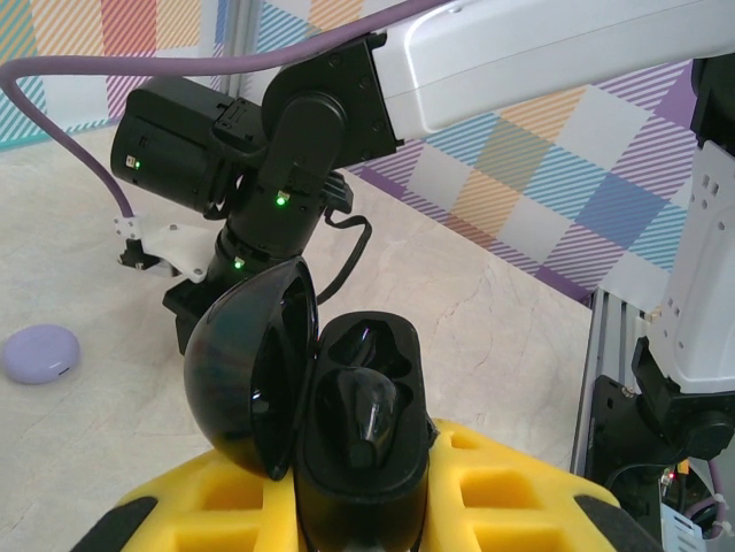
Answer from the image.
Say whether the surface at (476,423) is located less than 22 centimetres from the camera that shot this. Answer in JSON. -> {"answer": false}
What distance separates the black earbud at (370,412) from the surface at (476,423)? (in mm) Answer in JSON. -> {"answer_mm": 410}
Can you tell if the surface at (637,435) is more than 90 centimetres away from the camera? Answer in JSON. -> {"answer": false}
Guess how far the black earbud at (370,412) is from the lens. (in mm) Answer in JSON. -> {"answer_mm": 64}
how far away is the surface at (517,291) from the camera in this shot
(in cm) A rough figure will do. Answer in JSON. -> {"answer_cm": 64}
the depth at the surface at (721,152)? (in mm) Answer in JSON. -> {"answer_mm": 263}
